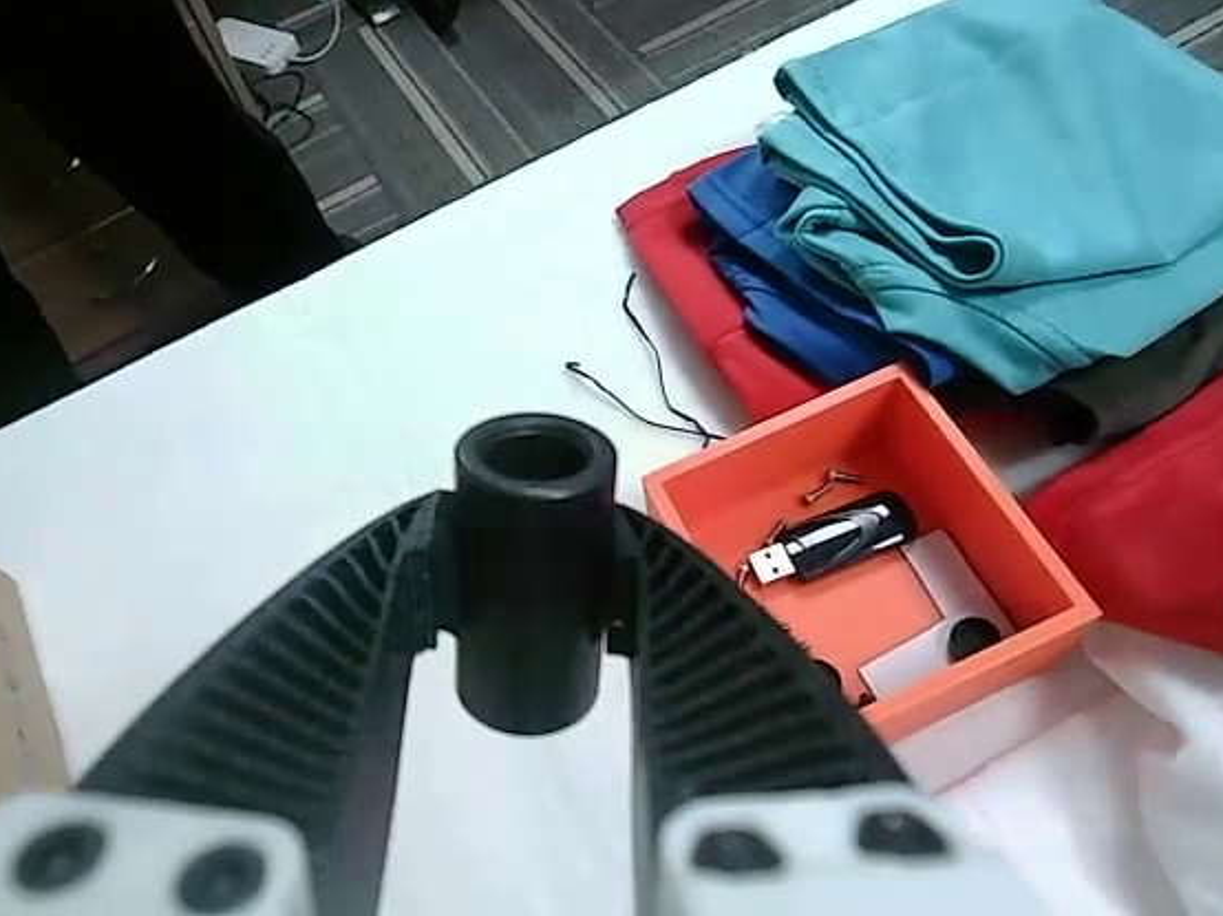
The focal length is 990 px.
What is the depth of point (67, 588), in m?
0.399
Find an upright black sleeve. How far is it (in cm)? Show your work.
Location: (535, 597)
Opposite edges: (458, 574), (617, 574)
Span in pixels = 617 − 458 = 159 px
Actual span ≈ 2.1 cm
Distance from the camera = focal length × actual span / span in pixels = 990 × 2.1 / 159 = 13.1 cm
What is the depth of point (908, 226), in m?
0.340
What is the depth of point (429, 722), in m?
0.346
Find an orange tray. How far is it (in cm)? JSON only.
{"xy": [963, 491], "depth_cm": 32.4}
